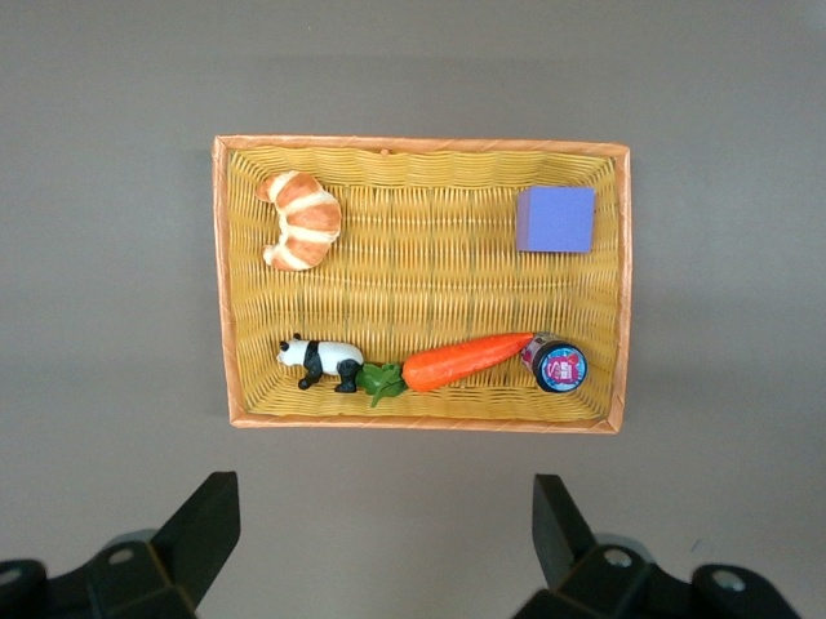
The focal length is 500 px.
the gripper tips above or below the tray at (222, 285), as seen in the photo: Below
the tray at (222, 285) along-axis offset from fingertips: 323mm
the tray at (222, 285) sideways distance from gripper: Left by 178mm
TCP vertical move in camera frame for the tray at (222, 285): Up
